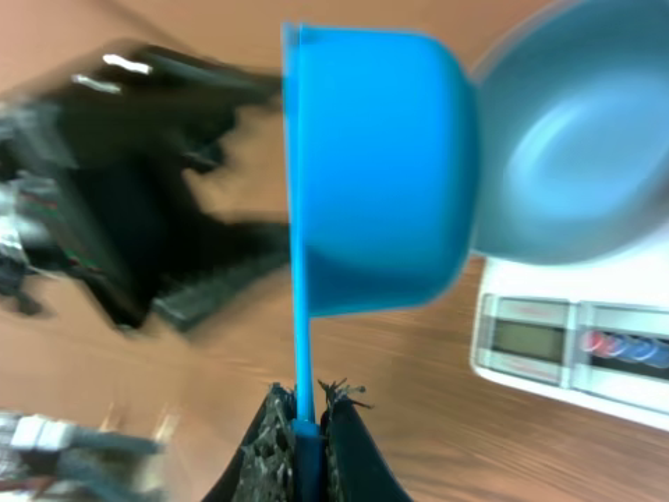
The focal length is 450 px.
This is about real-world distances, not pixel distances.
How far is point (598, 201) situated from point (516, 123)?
89 mm

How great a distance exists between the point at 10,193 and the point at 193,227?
0.068 metres

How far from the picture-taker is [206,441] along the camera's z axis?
27.84 inches

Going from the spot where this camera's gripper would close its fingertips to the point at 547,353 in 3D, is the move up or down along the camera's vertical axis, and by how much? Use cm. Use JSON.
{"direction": "down", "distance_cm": 3.3}

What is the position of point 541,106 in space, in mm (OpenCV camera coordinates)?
(151, -106, 333)

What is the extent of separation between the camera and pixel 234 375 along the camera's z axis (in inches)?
28.13

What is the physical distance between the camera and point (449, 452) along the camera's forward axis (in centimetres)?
35.2

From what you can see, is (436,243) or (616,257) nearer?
(436,243)

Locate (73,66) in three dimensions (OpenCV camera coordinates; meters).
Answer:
(-0.479, -0.339, 0.807)

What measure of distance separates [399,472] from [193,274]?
29.0cm

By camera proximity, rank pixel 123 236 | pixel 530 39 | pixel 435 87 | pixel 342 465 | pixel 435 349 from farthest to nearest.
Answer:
pixel 435 349, pixel 530 39, pixel 123 236, pixel 435 87, pixel 342 465

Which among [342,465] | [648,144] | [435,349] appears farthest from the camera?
[435,349]

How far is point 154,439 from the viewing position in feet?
2.997

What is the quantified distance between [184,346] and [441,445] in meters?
0.713

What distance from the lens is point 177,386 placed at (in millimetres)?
910

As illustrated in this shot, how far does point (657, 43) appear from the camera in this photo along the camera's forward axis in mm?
252

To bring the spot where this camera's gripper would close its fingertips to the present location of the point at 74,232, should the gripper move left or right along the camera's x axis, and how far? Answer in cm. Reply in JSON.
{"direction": "left", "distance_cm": 8.9}

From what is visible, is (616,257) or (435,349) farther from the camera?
(435,349)

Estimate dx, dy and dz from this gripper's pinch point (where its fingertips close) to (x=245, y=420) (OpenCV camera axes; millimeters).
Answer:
(-121, 203, 536)

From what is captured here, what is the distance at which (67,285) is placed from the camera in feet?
2.703

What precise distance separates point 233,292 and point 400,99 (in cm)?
10.8

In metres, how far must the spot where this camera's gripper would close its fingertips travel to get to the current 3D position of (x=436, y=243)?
0.046

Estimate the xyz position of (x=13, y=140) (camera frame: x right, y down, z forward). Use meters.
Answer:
(-0.103, -0.036, 0.141)

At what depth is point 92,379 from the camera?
0.853 meters

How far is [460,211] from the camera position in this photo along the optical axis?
0.341ft

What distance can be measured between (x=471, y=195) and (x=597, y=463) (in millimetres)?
247

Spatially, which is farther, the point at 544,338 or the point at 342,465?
the point at 544,338
